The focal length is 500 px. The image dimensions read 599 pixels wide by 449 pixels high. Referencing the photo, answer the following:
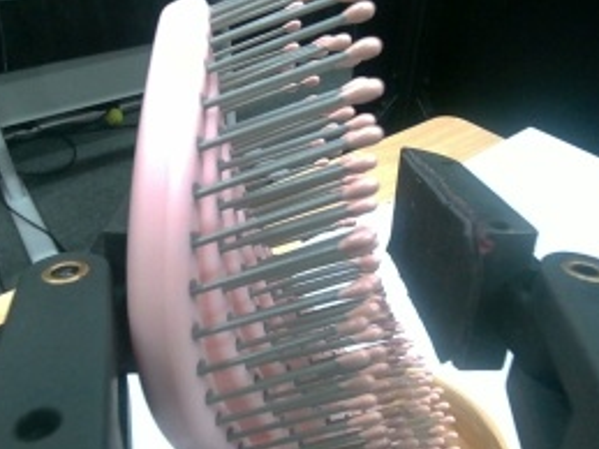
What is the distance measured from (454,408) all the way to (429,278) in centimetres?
11.2

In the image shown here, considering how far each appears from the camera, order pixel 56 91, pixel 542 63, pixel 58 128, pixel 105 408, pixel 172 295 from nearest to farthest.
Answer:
pixel 105 408, pixel 172 295, pixel 542 63, pixel 56 91, pixel 58 128

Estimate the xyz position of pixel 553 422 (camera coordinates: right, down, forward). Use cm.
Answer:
(3.6, 2.8, 7.4)

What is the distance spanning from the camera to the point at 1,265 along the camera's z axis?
1335mm

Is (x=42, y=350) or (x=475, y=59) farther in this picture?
(x=475, y=59)

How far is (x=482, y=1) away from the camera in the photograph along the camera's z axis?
4.031 feet

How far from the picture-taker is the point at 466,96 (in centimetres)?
135.8

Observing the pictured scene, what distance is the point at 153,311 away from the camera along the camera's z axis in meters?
0.077

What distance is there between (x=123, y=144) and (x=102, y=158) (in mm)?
112

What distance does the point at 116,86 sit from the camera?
156.5 centimetres

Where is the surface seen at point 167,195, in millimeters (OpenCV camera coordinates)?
(-21, -5, 79)

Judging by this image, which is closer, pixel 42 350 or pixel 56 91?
pixel 42 350

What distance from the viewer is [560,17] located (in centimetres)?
108.0

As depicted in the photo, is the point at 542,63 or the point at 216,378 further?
the point at 542,63

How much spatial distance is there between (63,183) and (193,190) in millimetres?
1741

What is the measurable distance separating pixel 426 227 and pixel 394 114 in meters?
1.432

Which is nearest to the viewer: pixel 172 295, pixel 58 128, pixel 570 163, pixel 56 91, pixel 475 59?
pixel 172 295

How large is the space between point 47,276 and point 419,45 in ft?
4.620

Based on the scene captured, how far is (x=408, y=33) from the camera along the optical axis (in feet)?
4.371

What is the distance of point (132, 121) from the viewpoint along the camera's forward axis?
1.977m

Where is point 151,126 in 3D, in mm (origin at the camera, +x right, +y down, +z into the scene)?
(-25, -16, 83)

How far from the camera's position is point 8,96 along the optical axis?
1.380m

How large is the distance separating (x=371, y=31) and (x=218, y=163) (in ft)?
4.607
